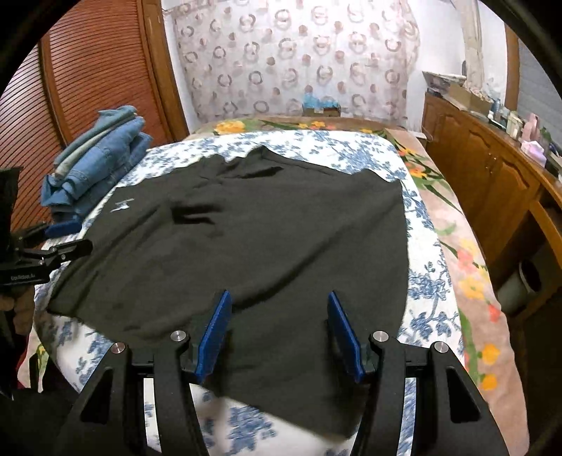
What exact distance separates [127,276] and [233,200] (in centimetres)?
14.3

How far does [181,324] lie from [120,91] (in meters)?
1.258

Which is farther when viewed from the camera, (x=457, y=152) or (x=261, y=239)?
(x=457, y=152)

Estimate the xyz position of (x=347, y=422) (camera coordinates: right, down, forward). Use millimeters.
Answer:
(39, 107, 91)

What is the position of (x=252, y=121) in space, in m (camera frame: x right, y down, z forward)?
(-0.182, -0.777, 1.276)

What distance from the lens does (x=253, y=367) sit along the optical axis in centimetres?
12.5

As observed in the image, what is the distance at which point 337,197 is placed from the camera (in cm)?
23.3

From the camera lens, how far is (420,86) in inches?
51.22

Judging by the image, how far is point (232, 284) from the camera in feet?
0.568

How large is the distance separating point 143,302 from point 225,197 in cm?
14.3

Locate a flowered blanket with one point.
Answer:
(471, 274)

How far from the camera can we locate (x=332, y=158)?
309mm

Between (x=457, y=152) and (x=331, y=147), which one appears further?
(x=457, y=152)

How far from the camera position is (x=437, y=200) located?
0.608 metres

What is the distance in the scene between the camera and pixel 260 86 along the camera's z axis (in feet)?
5.433

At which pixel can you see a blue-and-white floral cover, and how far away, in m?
[429,281], 0.150 m

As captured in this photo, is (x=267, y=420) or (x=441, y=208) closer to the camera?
(x=267, y=420)

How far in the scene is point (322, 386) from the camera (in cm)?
11.2

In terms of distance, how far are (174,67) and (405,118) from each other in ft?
7.618
